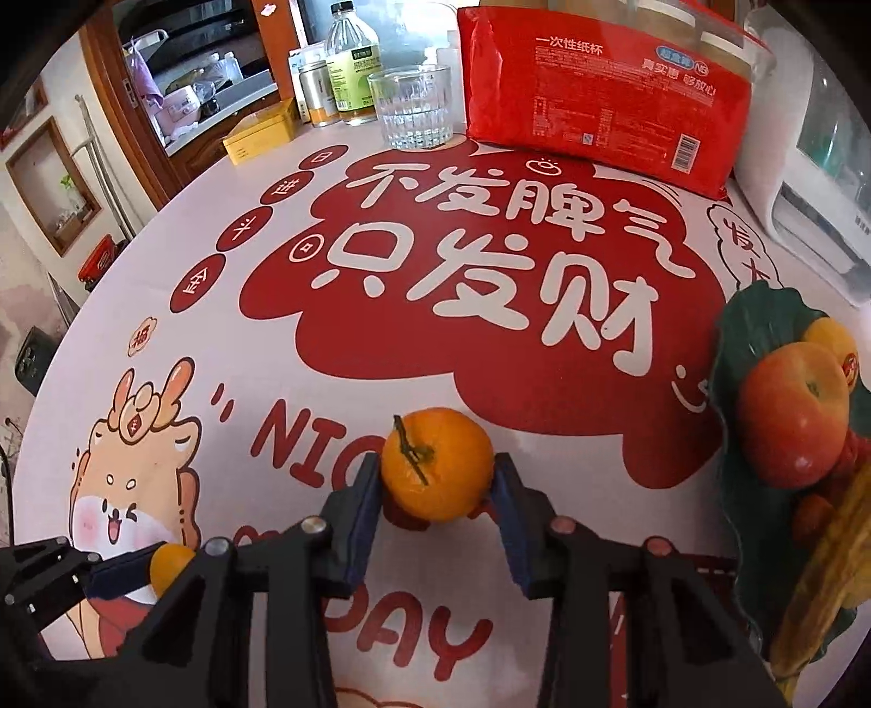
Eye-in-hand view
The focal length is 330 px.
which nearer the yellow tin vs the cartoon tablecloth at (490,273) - the cartoon tablecloth
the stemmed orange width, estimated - 37 mm
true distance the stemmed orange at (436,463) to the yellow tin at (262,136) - 500 mm
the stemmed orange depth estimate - 98 mm
